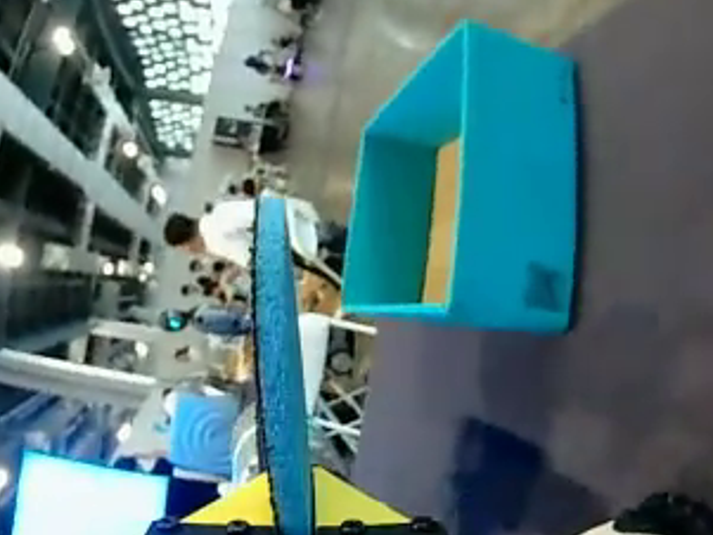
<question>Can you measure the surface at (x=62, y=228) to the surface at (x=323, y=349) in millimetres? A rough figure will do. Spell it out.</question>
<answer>Seven thousand twenty-four millimetres</answer>
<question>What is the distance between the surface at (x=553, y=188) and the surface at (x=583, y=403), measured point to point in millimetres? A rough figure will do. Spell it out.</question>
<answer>Two hundred eight millimetres</answer>
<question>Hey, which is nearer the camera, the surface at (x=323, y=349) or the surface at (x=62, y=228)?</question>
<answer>The surface at (x=323, y=349)</answer>
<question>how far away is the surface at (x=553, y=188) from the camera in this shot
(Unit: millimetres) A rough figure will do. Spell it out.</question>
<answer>Four hundred sixty-five millimetres</answer>
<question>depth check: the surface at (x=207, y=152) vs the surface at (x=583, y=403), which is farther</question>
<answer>The surface at (x=207, y=152)</answer>
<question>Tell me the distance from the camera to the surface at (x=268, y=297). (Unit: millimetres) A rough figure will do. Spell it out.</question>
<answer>One hundred millimetres</answer>
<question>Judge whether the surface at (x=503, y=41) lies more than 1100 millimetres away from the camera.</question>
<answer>No</answer>
